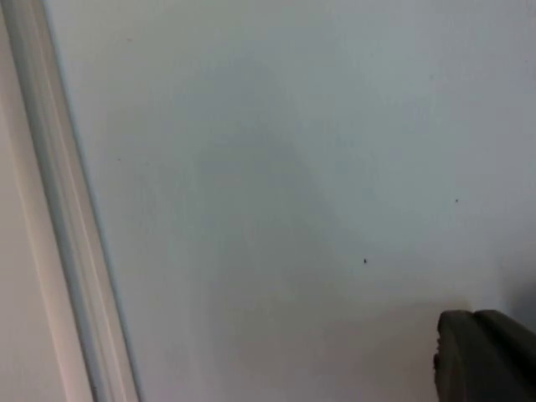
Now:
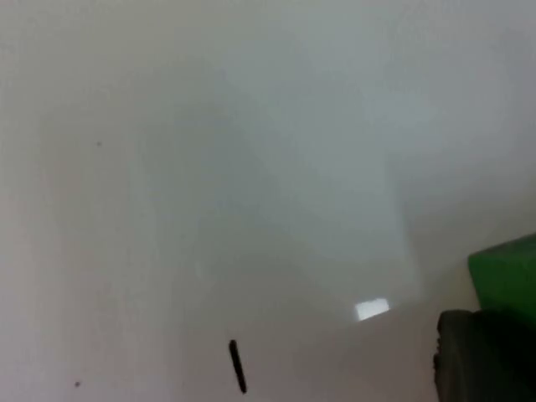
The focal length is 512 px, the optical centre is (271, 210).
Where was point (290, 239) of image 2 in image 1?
out of view
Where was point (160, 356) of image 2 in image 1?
out of view
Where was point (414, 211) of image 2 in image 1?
out of view
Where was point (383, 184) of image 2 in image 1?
out of view
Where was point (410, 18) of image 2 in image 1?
out of view
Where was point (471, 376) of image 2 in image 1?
on the gripper
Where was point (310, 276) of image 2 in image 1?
out of view
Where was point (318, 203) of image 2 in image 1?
out of view
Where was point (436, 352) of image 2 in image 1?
on the gripper
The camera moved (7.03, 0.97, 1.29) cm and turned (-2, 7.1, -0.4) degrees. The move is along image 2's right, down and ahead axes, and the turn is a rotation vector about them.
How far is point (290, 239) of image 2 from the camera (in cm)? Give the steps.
Same point in image 1: out of view, so can't triangulate
Depth by eye ≈ 12.9 cm
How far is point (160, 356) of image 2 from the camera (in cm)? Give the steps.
Same point in image 1: out of view, so can't triangulate
Depth by eye ≈ 12.2 cm
